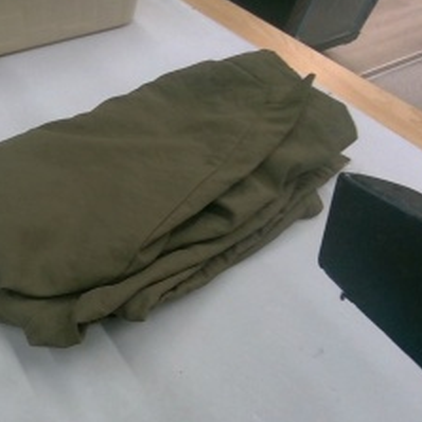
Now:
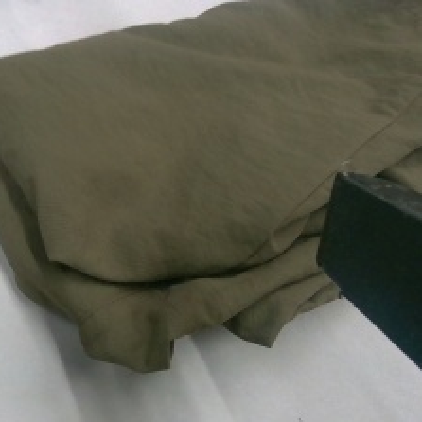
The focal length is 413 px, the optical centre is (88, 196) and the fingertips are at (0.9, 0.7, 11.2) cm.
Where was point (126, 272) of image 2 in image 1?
[50, 290]
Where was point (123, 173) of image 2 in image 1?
[44, 227]
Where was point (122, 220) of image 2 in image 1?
[45, 257]
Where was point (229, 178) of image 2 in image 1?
[113, 221]
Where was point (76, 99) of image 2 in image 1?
[9, 182]
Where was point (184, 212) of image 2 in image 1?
[84, 246]
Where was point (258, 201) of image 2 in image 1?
[129, 232]
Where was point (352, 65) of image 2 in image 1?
[198, 132]
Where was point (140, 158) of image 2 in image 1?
[55, 215]
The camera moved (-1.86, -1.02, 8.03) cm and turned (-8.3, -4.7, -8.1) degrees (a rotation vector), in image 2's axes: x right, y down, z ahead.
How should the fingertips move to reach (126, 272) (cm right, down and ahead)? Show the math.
Same point in image 1: (50, 290)
Lens distortion: small
With the camera's turn undone = (50, 290) rotated by (8.3, 4.7, 8.1) degrees = (76, 225)
Disparity in x = 76 - 126 = -50 px
Pixels from centre = 76 - 88 = -12 px
Depth = (focal length * move right - pixels from centre * move ahead) / disparity = (413 * (-1.86) - (-12) * 8.03) / (-50) = (-768.18 - (-96.36)) / (-50) = -671.82 / (-50) = 13.4 cm
Right of the camera = (x - centre x) * depth / focal length = (126 - 88) * 13.4 / 413 = 1.2 cm
Down from the camera = (y - centre y) * depth / focal length = (272 - 196) * 13.4 / 413 = 2.5 cm
Offset = (right, down, depth) - fingertips = (1.2, 2.5, 13.4) - (0.9, 0.7, 11.2) = (0.3, 1.8, 2.2) cm
Between the fingers? no
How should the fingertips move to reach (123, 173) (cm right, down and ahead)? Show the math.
Same point in image 1: (44, 227)
Lens distortion: small
With the camera's turn undone = (44, 227) rotated by (8.3, 4.7, 8.1) degrees = (78, 163)
Disparity in x = 78 - 123 = -45 px
Pixels from centre = 78 - 88 = -10 px
Depth = (focal length * move right - pixels from centre * move ahead) / disparity = (413 * (-1.86) - (-10) * 8.03) / (-45) = (-768.18 - (-80.3)) / (-45) = -687.88 / (-45) = 15.3 cm
Right of the camera = (x - centre x) * depth / focal length = (123 - 88) * 15.3 / 413 = 1.3 cm
Down from the camera = (y - centre y) * depth / focal length = (173 - 196) * 15.3 / 413 = -0.9 cm
Offset = (right, down, depth) - fingertips = (1.3, -0.9, 15.3) - (0.9, 0.7, 11.2) = (0.4, -1.6, 4.1) cm
Between the fingers? no
